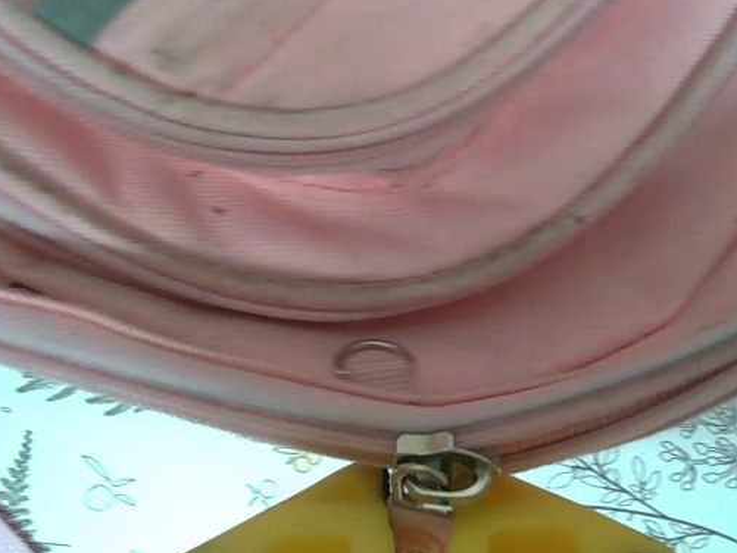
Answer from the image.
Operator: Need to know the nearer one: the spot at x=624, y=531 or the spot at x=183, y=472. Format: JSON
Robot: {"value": "spot at x=624, y=531"}
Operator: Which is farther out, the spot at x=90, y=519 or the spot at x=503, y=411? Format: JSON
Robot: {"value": "spot at x=90, y=519"}
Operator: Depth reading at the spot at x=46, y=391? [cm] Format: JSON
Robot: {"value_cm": 18.7}
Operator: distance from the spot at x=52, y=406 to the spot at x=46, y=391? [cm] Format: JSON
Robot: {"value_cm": 0.5}
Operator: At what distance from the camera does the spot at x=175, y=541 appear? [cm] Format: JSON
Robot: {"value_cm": 17.9}
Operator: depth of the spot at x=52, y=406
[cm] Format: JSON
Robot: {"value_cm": 18.7}
